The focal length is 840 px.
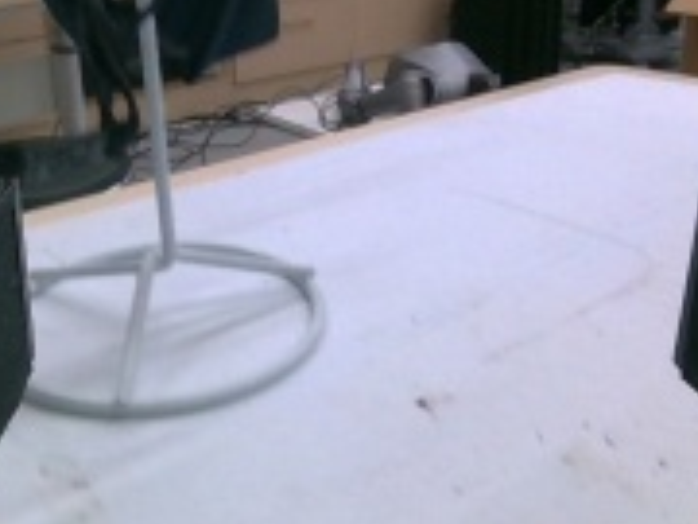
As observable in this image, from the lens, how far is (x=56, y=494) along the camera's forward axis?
0.818 ft

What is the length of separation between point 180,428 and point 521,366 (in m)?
0.124

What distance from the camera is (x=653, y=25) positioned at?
3578mm

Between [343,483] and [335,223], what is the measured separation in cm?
20.0

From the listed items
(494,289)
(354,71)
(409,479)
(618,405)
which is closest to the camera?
(409,479)

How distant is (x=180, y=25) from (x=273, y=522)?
0.142 meters

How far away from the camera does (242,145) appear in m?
2.663

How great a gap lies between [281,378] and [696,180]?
0.976ft

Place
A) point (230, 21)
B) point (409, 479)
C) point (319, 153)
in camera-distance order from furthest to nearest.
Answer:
1. point (319, 153)
2. point (409, 479)
3. point (230, 21)

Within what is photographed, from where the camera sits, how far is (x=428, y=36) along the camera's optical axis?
3556 mm

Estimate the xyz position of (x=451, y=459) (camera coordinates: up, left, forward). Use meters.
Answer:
(-0.060, -0.030, 0.267)

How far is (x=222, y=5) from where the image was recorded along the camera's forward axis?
22.7cm

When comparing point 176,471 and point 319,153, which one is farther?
point 319,153

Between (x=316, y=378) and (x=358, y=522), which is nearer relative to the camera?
(x=358, y=522)

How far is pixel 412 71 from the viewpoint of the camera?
2.595 metres

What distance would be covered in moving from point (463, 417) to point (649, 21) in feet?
11.989

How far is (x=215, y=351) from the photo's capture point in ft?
1.058

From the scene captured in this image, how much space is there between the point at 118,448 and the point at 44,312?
0.107m

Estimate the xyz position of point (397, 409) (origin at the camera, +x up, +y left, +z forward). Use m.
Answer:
(-0.049, -0.015, 0.291)

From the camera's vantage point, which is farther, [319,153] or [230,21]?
[319,153]

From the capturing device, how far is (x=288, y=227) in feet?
1.417

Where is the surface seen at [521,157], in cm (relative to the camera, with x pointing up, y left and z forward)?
(6.6, -10.6, 53.0)

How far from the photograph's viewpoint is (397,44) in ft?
11.383
